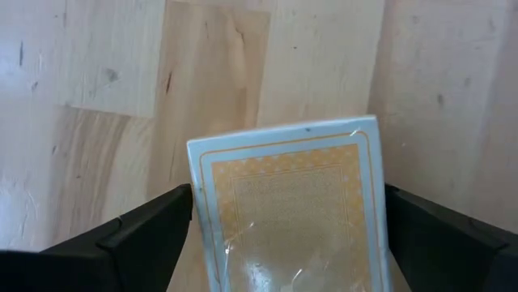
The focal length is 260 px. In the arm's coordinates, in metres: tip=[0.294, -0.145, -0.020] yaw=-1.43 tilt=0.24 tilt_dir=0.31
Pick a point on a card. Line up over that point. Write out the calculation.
Card: pixel (288, 178)
Where the gripper would land: (285, 194)
Error right in the picture ~ 0.000 m
Error up in the picture ~ 0.011 m
Picture right, in the arm's axes = (cos(yaw), sin(yaw)) = (cos(-1.43), sin(-1.43)) = (0.140, -0.990)
Picture up, in the arm's axes = (-sin(yaw), cos(yaw)) = (0.990, 0.140)
Move = error right * picture right + error up * picture up = 0.000 * (0.140, -0.990) + 0.011 * (0.990, 0.140) = (0.011, 0.002) m
Target = tip + move = (0.294, -0.145) + (0.011, 0.002) = (0.305, -0.143) m
Distance to move = sqrt(0.011**2 + 0.002**2) = 0.011 m
Lined up already (within 0.02 m)? 0.011 < 0.02, so yes
